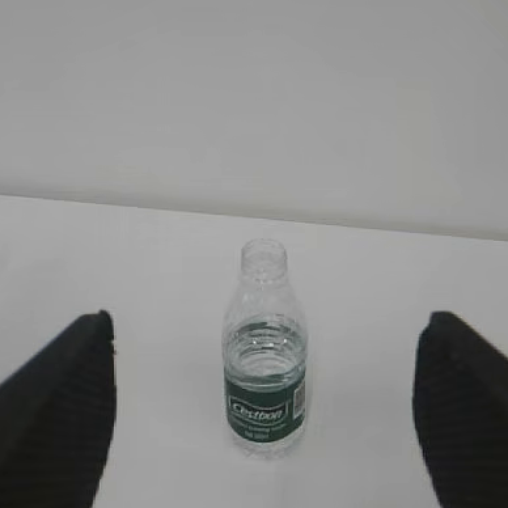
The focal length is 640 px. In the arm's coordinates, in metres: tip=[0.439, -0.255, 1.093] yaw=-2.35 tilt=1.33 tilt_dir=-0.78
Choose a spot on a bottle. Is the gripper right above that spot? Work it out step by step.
Bottle: pixel (265, 331)
Spot straight below the gripper: below the picture
Error right in the picture ≈ 0.005 m
Error up in the picture ≈ 0.204 m
Picture right, in the arm's axes = (cos(yaw), sin(yaw)) = (cos(-2.35), sin(-2.35)) = (-0.703, -0.711)
Picture up, in the arm's axes = (-sin(yaw), cos(yaw)) = (0.711, -0.703)
Move = error right · picture right + error up · picture up = 0.005 · (-0.703, -0.711) + 0.204 · (0.711, -0.703) = (0.142, -0.147) m
Target = tip + move = (0.439, -0.255) + (0.142, -0.147) = (0.581, -0.402) m
Length of the move = √(0.142² + (-0.147)²) = 0.204 m
Lined up (within 0.02 m)? 0.204 ≥ 0.02, so no
